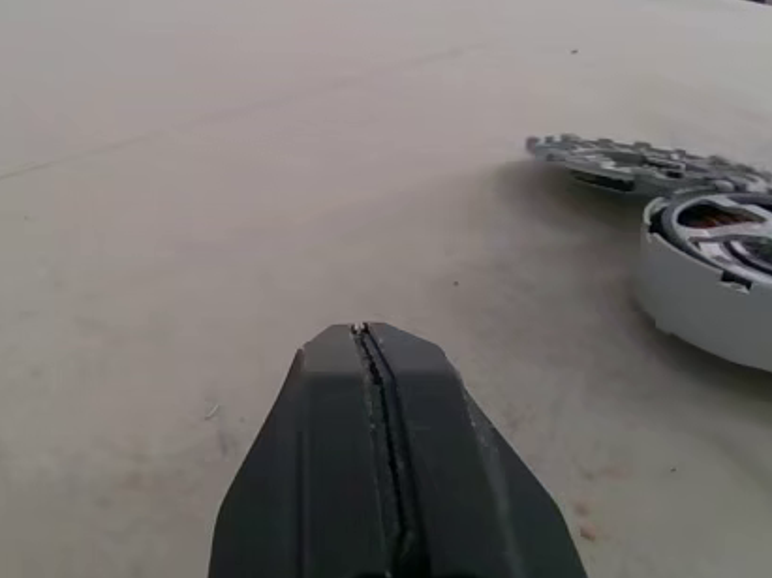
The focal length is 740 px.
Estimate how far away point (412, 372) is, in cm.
7.8
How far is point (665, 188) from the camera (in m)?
0.261
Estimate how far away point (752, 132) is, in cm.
37.1
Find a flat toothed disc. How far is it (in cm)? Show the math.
Position in the image: (643, 167)
Opposite edges: (527, 147), (757, 191)
Apparent size = √((757 - 527)² + (191 - 147)²) = 234 px
True size ≈ 8.9 cm
Distance from the camera = focal length × true size / apparent size = 740 × 8.9 / 234 = 28.1 cm
